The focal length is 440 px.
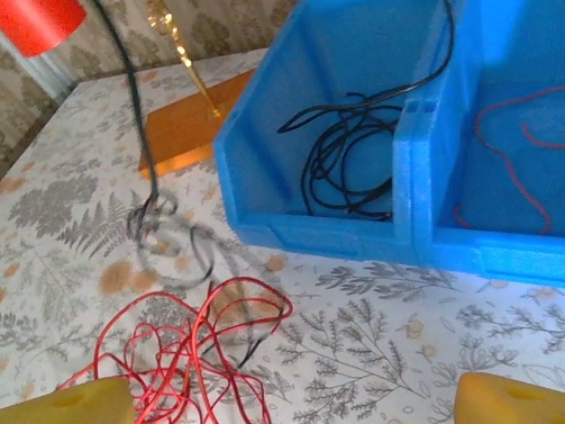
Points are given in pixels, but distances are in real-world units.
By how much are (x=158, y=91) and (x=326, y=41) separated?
1.080ft

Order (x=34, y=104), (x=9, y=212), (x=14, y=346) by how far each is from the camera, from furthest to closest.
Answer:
1. (x=34, y=104)
2. (x=9, y=212)
3. (x=14, y=346)

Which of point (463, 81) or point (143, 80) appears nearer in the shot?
point (463, 81)

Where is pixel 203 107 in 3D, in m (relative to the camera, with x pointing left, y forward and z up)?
(0.100, 0.564, 0.132)

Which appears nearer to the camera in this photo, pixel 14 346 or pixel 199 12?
pixel 14 346

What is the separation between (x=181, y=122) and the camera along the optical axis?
0.562 meters

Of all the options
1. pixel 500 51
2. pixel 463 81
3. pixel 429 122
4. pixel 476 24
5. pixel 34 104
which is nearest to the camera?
pixel 429 122

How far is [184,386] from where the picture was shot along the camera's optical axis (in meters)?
0.339

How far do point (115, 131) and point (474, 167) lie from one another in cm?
50.4

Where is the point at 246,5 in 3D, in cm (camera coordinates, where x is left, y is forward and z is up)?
(5.0, 62.4, 28.9)

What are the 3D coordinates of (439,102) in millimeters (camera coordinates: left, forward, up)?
(-98, 275, 68)

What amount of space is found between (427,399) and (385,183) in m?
0.181

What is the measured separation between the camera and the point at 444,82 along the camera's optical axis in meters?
0.285

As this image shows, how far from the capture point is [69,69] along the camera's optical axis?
0.845m

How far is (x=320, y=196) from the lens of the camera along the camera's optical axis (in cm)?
41.3

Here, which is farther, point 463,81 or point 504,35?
point 504,35

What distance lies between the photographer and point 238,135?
1.147ft

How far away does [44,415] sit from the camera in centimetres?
7.3

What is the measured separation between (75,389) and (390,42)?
1.378 feet

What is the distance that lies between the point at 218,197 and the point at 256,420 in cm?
23.8

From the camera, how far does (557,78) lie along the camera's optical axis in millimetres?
391

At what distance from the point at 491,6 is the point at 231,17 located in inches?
15.27

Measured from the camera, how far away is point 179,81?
0.673m
